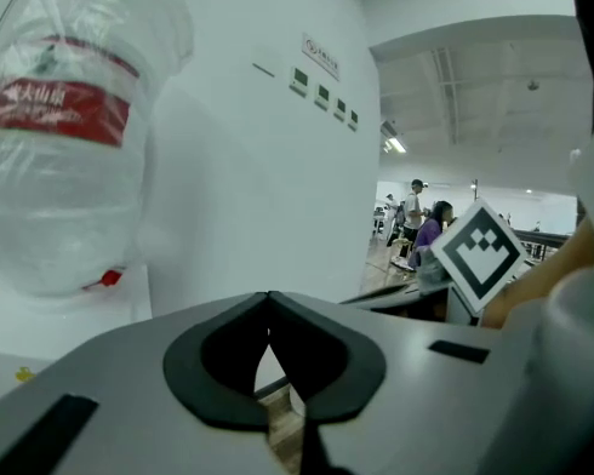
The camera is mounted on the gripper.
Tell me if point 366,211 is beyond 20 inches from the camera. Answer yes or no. Yes
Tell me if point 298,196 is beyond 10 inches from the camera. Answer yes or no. Yes
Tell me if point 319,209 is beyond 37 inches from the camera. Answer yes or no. No
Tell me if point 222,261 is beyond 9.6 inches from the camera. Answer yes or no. Yes
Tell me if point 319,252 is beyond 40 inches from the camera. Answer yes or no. No
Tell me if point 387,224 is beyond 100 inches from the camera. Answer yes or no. Yes
